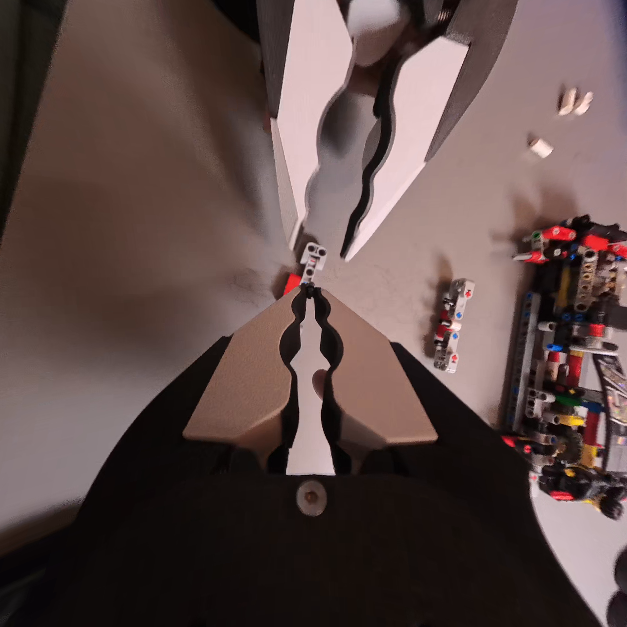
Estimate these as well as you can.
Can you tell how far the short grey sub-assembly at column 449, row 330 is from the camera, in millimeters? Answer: 202 mm
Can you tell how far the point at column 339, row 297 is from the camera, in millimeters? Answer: 196 mm
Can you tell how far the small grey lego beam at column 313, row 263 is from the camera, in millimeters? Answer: 186 mm
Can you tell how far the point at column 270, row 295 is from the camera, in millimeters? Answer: 185 mm
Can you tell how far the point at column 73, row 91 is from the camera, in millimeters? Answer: 156 mm
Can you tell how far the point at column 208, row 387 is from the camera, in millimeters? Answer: 77 mm
